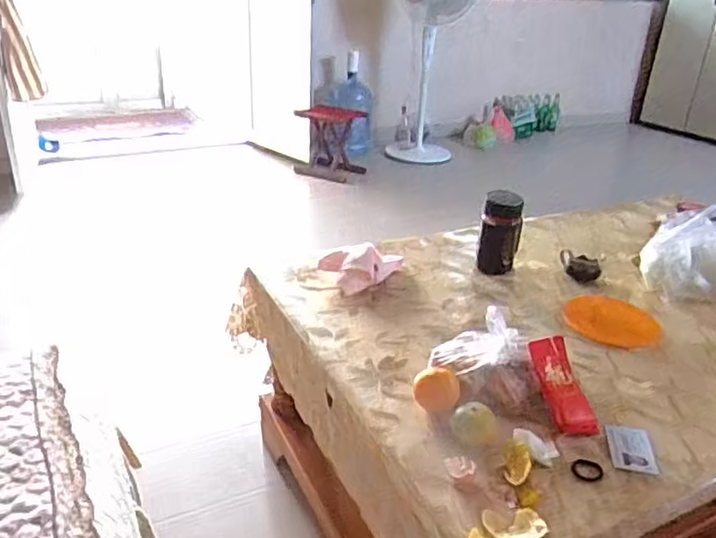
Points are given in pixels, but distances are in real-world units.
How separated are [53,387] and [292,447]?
1.642ft

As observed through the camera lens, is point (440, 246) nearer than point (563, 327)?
No

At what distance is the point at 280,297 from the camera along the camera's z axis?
1135mm

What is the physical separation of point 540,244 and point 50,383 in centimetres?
106.5

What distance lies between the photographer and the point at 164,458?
138.3 cm

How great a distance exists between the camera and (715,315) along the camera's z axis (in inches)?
46.32

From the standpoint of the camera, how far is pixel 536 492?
0.727 metres

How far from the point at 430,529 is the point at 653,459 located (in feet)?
1.026

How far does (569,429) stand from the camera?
827mm

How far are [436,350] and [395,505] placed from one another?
0.238m

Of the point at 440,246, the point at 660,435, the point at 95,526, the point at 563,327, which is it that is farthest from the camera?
the point at 440,246

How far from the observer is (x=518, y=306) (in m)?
1.138

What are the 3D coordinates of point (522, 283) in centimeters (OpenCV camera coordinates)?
(34.7, 3.0, 129.2)

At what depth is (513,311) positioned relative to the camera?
3.726 feet

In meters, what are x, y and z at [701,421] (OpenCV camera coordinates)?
(0.497, 0.220, 0.885)

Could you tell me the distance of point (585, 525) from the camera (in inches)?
27.85

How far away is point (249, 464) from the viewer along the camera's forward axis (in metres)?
1.377

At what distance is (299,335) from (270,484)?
19.32 inches

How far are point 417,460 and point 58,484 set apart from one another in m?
0.448

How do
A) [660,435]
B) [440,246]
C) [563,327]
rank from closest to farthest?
[660,435]
[563,327]
[440,246]

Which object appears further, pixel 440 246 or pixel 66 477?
pixel 440 246

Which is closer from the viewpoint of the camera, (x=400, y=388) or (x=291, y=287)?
(x=400, y=388)

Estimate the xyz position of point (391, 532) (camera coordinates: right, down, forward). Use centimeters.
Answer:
(4.4, 34.7, 80.7)
